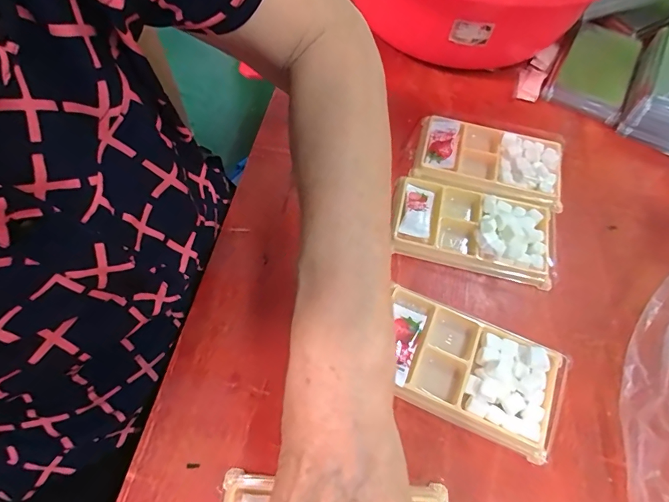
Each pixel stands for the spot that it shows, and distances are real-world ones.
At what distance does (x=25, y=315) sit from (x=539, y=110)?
466mm

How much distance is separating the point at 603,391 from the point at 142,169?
0.35 m

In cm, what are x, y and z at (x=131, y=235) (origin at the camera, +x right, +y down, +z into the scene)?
(-12.4, -0.9, 24.9)

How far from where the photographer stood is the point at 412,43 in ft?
1.40

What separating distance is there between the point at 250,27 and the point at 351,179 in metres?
0.10

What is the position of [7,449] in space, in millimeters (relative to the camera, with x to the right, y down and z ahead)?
(-246, 149, 307)

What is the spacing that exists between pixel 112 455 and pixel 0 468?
0.249ft

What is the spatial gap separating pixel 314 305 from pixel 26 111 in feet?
0.51

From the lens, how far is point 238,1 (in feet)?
0.68

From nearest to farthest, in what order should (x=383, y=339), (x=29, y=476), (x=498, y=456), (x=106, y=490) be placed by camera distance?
(x=383, y=339) < (x=498, y=456) < (x=29, y=476) < (x=106, y=490)

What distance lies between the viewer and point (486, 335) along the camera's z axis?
299 mm

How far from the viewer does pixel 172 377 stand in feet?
0.95

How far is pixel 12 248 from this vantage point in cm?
19.2

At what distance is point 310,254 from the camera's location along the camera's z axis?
0.676 ft

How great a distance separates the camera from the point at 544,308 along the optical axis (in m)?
0.32

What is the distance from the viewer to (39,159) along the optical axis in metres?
0.19

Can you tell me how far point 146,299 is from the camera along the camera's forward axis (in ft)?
0.90

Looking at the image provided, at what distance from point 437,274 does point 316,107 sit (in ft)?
0.59

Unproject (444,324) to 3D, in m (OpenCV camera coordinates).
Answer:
(0.083, 0.056, 0.310)

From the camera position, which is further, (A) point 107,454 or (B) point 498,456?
(A) point 107,454

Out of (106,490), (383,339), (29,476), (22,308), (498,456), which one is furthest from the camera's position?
(106,490)

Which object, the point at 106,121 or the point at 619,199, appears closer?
the point at 106,121

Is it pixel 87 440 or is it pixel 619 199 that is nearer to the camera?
pixel 87 440
